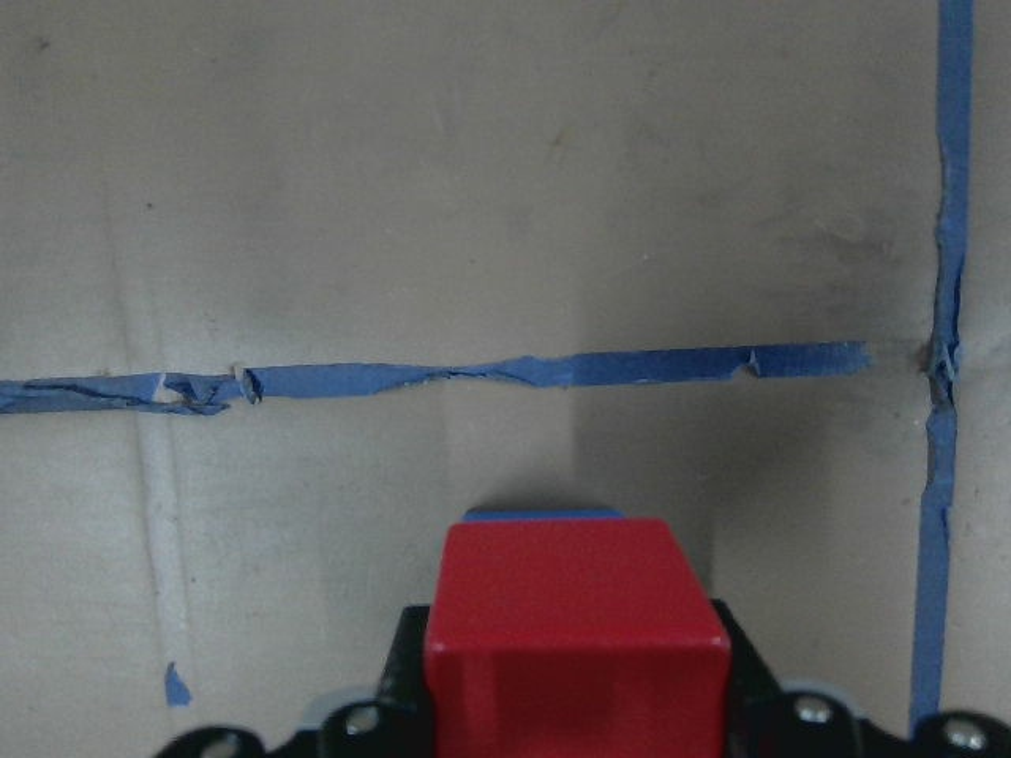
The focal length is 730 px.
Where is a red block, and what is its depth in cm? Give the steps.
Pixel: (577, 640)
Endpoints: (427, 638), (727, 638)
Size in the image = 727 − 427 = 300 px
Real size ≈ 5.0 cm
Depth = focal length × real size ÷ size in the image = 730 × 5.0 ÷ 300 = 12.2 cm
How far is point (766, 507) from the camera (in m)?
0.226
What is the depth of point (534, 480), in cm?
22.3
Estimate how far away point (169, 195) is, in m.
0.209
